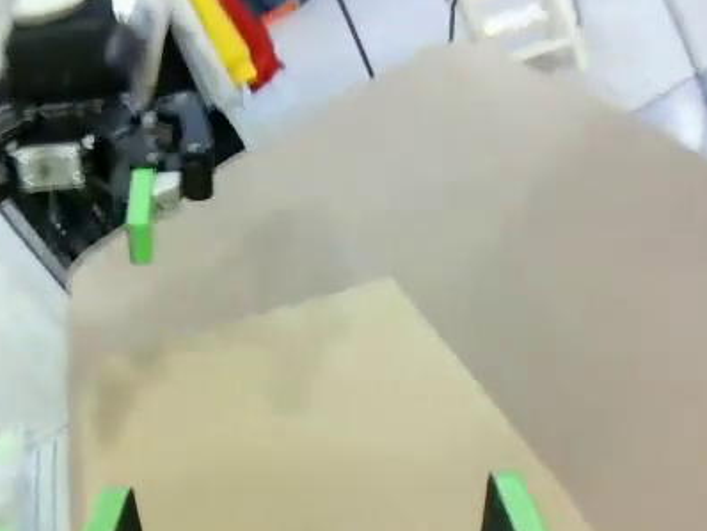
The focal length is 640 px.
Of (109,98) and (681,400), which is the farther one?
(681,400)

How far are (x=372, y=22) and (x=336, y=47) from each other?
0.301 meters

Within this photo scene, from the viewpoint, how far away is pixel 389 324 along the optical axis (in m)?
0.353

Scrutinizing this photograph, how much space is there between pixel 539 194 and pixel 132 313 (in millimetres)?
417

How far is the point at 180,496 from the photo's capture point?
31.2cm

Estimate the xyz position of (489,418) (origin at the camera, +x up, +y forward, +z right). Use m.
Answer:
(-0.069, 0.283, 0.063)

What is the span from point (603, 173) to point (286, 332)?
305mm

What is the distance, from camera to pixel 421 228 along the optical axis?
0.551 metres

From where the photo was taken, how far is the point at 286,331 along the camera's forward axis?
0.379 meters

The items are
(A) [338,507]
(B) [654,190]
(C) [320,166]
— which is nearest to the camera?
(A) [338,507]

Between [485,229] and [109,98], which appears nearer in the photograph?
[109,98]

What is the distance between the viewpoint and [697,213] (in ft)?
1.422

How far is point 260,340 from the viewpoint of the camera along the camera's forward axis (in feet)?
1.257

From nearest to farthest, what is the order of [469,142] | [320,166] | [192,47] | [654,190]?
1. [654,190]
2. [469,142]
3. [320,166]
4. [192,47]

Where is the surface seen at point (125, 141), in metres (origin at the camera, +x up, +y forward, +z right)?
(0.058, 0.279, -0.104)

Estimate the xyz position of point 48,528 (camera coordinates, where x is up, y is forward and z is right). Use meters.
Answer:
(-0.304, 0.646, -0.352)

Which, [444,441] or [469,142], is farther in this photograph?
[469,142]

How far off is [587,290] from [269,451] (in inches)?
9.64

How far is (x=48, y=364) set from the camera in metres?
1.619

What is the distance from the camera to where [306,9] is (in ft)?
14.772

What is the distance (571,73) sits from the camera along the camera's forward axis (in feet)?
7.935

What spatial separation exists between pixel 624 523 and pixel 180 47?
160.6cm

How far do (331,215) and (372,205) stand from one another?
4.3cm
